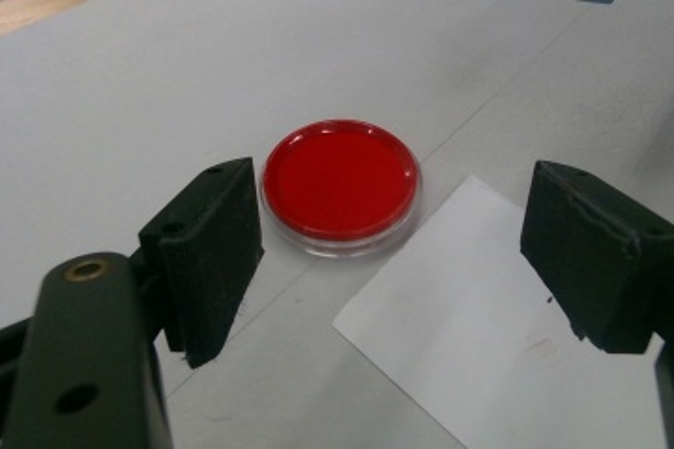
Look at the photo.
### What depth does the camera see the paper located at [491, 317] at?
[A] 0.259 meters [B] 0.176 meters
B

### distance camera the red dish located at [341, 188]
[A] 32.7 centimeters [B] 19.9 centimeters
B

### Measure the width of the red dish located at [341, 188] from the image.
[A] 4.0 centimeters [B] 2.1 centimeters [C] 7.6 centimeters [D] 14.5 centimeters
C

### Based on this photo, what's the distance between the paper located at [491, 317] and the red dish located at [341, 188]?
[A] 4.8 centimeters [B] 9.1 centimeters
B

